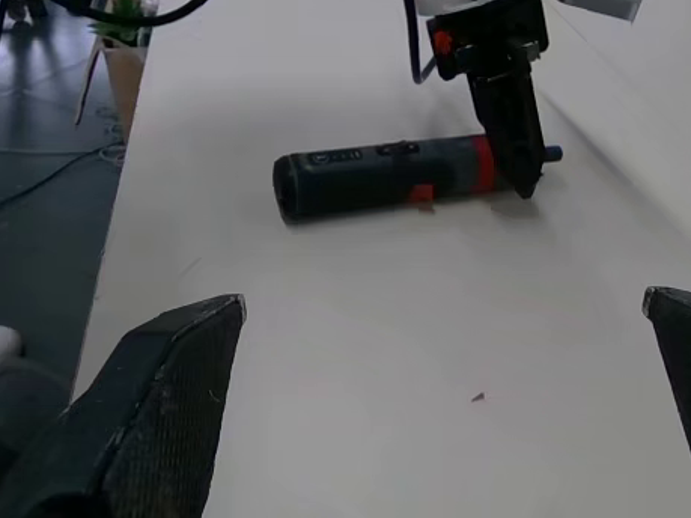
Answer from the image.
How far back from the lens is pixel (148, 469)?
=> Relative to the camera, pixel (148, 469) sits at a depth of 7cm.
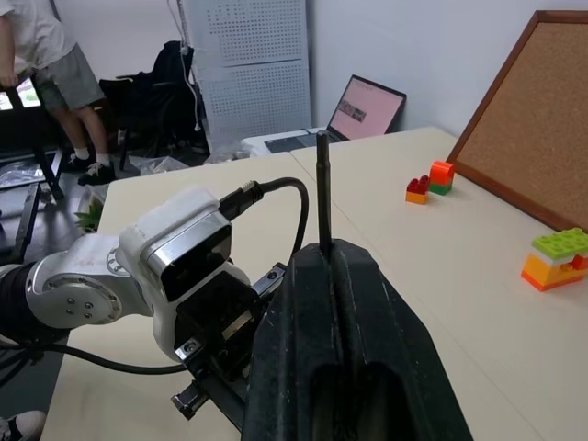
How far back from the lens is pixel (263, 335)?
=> Relative to the camera, pixel (263, 335) sits at a depth of 7cm.
